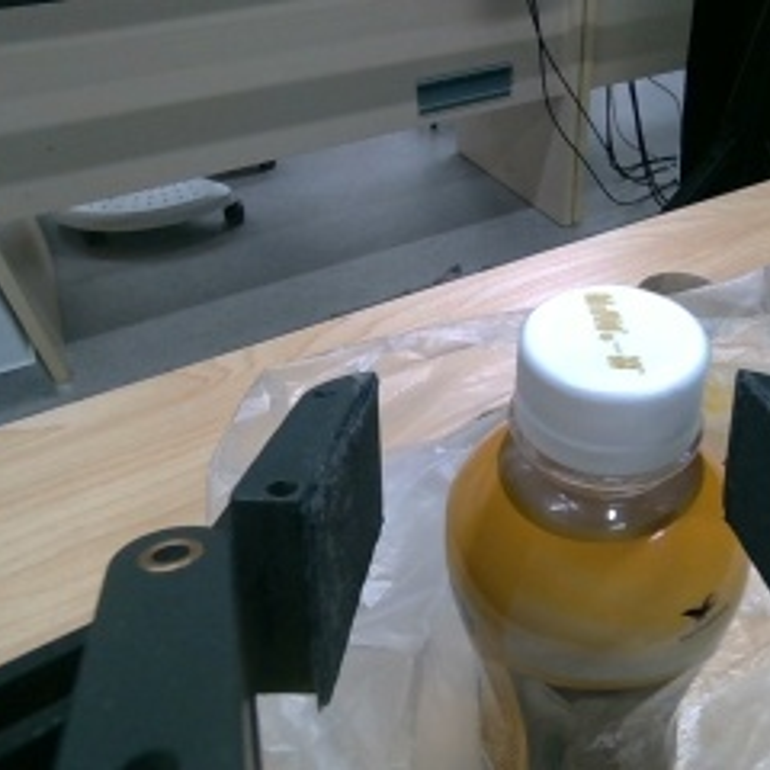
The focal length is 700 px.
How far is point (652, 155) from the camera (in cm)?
179.1
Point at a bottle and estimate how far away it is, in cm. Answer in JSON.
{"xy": [598, 559], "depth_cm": 11.3}
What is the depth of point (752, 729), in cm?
21.0
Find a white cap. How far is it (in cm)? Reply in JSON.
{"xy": [607, 412], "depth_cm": 10.0}
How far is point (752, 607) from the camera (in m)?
0.24
